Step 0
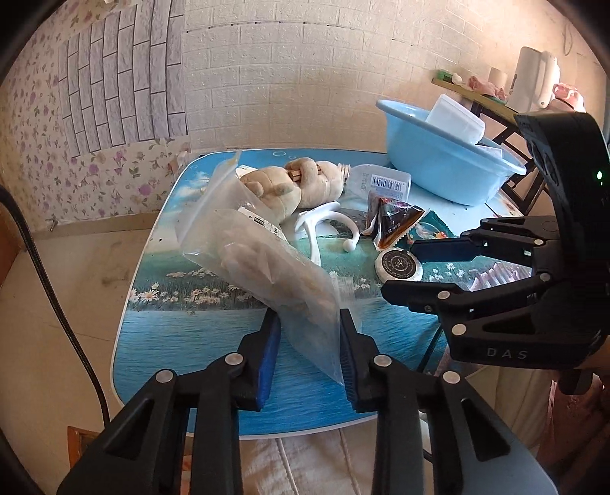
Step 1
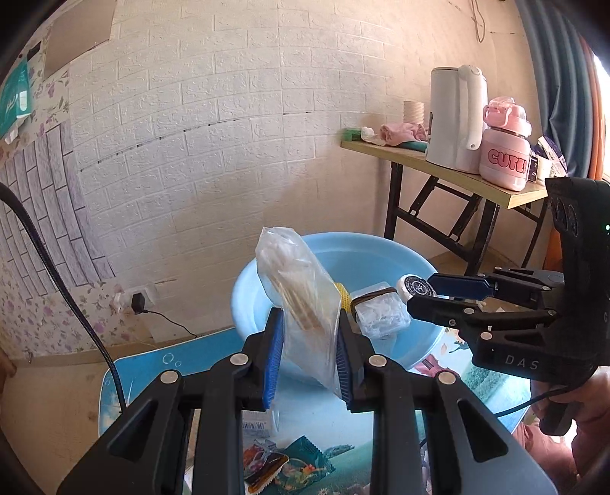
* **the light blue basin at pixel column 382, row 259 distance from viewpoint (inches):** 13.6
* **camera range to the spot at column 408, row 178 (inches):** 34.1
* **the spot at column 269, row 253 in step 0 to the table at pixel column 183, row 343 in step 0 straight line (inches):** 3.2
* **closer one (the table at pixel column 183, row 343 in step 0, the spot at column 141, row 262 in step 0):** table at pixel column 183, row 343 in step 0
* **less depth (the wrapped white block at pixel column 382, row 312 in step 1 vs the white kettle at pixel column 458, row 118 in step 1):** wrapped white block
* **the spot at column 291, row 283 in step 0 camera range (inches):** 4.4
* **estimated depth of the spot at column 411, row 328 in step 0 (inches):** 5.6
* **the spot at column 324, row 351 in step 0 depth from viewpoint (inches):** 4.5
